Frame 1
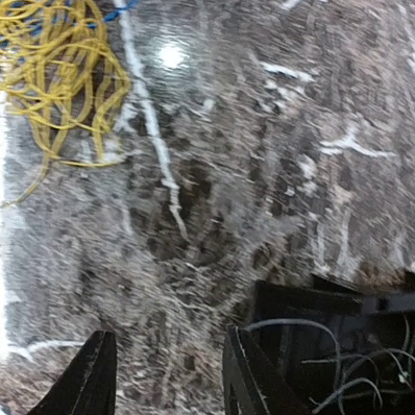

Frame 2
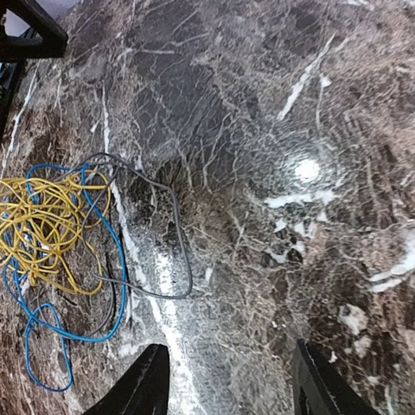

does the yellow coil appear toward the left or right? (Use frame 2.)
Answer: Left
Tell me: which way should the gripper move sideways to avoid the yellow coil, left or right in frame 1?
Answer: Right
